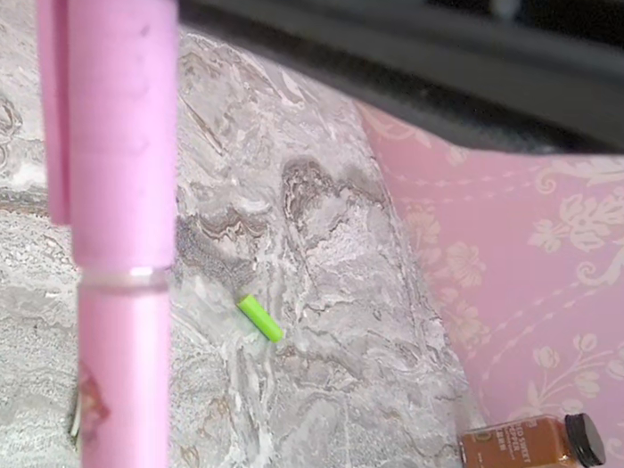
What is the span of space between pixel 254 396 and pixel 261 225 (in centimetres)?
14.3

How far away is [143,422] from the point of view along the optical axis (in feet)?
0.225

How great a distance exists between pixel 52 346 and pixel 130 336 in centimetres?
24.9

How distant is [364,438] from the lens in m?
0.509

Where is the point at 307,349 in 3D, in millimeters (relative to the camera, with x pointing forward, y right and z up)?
(489, -8, -86)

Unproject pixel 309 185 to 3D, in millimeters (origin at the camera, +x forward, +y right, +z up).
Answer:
(600, -8, 42)

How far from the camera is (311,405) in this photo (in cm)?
46.6

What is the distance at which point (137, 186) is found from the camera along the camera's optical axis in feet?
0.218

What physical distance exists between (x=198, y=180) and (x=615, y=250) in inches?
18.71

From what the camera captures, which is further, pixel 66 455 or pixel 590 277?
pixel 590 277

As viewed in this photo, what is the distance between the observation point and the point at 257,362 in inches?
16.87

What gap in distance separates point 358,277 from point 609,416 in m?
0.322

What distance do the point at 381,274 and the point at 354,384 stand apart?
15.5 centimetres

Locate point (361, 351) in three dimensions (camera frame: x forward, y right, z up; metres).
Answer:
(0.559, 0.037, -0.097)

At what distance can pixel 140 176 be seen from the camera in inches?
2.63

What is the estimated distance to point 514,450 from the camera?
624 mm

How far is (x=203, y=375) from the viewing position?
376mm

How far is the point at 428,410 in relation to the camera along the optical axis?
62.4cm

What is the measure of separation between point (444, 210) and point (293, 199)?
0.948ft
